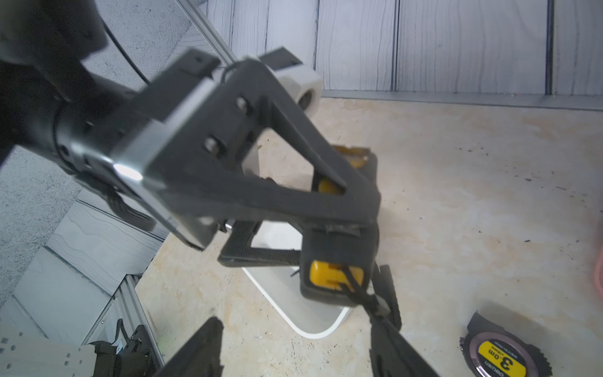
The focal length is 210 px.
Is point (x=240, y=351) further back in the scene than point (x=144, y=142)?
yes
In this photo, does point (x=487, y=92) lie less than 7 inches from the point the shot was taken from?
no
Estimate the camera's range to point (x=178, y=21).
It's roughly 22.4 inches from the lens.
